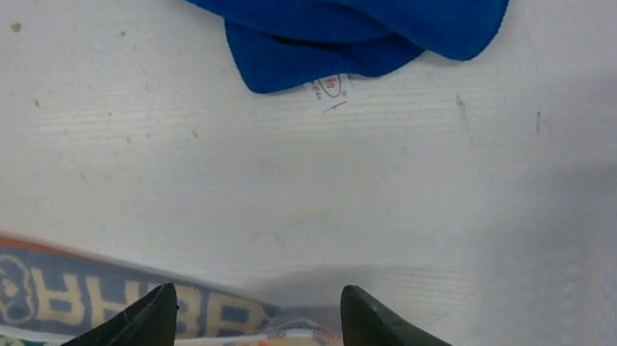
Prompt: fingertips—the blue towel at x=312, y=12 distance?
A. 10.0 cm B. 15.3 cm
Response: B. 15.3 cm

